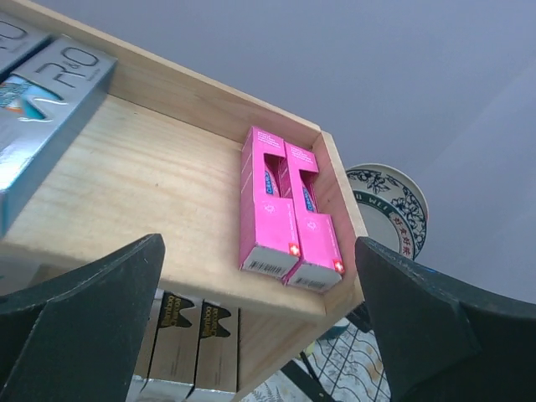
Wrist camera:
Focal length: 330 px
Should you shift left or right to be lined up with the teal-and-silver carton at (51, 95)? left
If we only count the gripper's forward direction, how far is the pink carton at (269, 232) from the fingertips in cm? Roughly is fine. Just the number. 5
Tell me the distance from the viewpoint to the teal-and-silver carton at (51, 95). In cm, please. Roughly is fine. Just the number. 22
